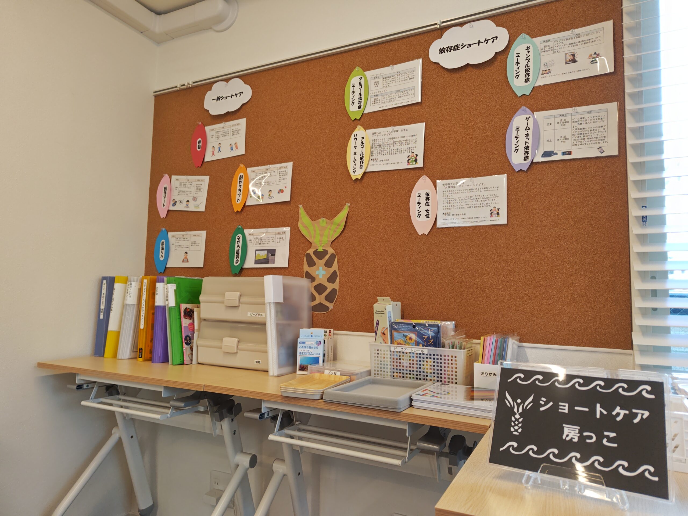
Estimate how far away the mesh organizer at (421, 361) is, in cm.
134.0
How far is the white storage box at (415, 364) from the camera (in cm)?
134.0
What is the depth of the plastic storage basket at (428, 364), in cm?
134.0
